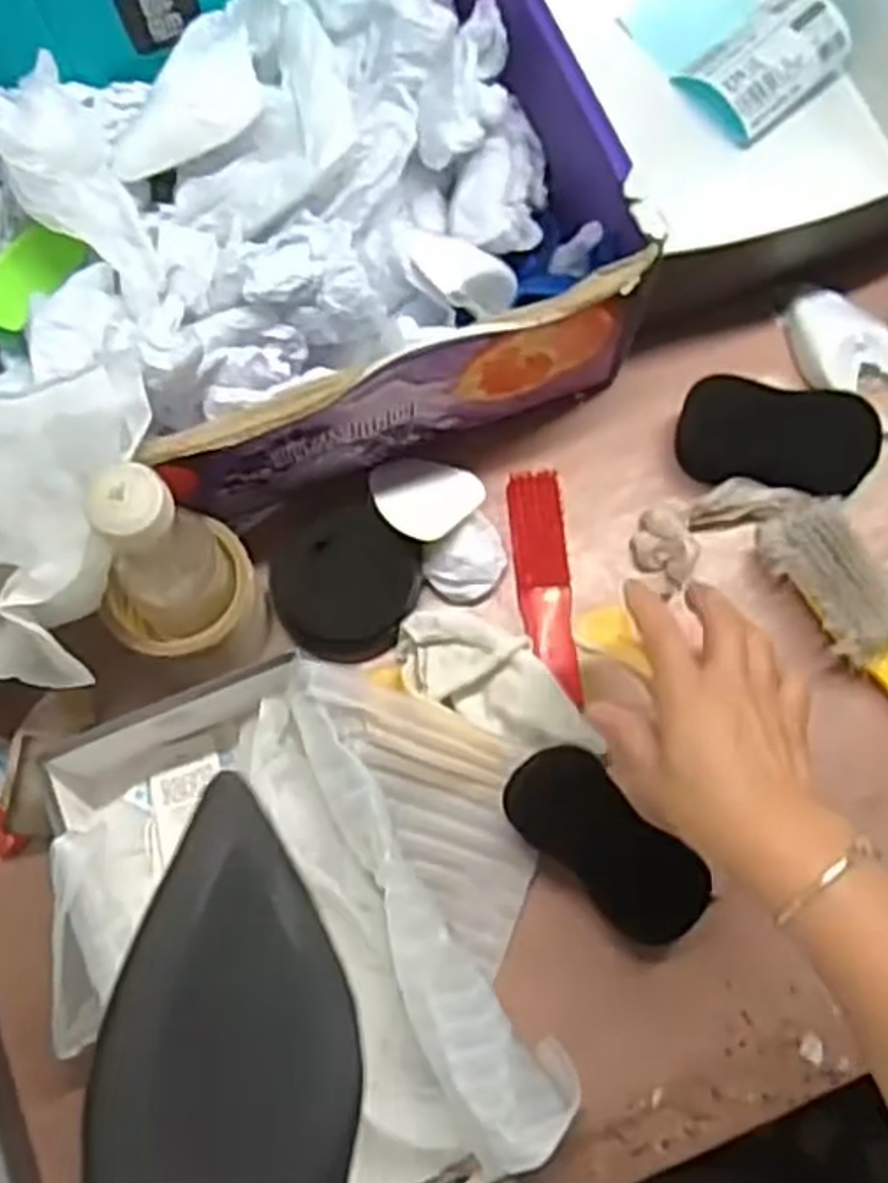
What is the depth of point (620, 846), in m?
0.60
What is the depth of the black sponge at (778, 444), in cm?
67.5
